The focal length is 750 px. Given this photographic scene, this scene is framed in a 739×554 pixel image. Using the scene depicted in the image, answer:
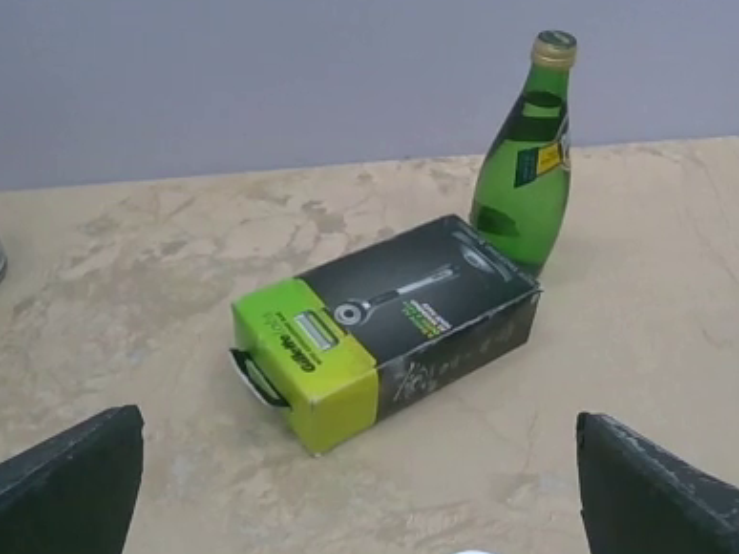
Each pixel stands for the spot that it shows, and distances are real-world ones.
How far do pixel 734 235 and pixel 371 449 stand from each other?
39.3 centimetres

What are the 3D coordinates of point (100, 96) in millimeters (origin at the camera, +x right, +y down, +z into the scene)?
(-210, -141, 597)

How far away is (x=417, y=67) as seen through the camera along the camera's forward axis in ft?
2.100

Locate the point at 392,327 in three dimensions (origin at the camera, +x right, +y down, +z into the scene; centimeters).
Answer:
(1.4, 3.2, 45.9)

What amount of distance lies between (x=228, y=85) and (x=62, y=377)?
10.59 inches

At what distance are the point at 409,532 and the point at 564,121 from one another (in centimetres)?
28.2

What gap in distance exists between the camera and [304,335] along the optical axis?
17.76 inches

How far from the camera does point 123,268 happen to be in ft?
1.853

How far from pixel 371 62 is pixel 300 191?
123 mm

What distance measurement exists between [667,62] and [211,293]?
1.541 feet

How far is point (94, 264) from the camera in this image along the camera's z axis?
1.853 feet

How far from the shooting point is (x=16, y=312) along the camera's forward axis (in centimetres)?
52.4

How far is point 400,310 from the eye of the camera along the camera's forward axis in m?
0.471

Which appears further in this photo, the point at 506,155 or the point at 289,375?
the point at 506,155

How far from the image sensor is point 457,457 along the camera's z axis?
45.1 centimetres

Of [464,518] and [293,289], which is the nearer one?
[464,518]

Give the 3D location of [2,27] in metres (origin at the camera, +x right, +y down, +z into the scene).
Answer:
(-0.262, -0.178, 0.547)

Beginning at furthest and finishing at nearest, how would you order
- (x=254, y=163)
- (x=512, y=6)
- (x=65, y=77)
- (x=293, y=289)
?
(x=254, y=163), (x=512, y=6), (x=65, y=77), (x=293, y=289)

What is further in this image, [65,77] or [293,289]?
[65,77]

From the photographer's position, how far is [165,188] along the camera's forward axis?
0.642m

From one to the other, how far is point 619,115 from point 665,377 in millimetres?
313

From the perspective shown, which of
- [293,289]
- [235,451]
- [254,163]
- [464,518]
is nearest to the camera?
[464,518]

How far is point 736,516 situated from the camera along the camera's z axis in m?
0.091
